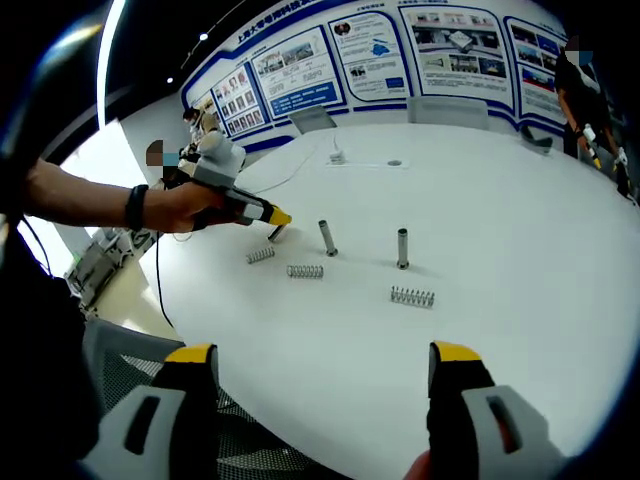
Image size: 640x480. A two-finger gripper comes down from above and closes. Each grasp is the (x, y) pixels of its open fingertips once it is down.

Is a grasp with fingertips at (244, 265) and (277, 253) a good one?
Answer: No

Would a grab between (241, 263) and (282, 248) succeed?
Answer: Yes

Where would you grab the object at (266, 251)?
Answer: [[240, 263], [282, 247]]

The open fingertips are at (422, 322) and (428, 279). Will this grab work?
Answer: Yes

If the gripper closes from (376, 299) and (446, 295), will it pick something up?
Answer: Yes

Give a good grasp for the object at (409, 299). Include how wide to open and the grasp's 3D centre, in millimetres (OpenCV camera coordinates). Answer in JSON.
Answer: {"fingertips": [[383, 292], [441, 302]], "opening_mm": 70, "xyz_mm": [100, 57, 220]}

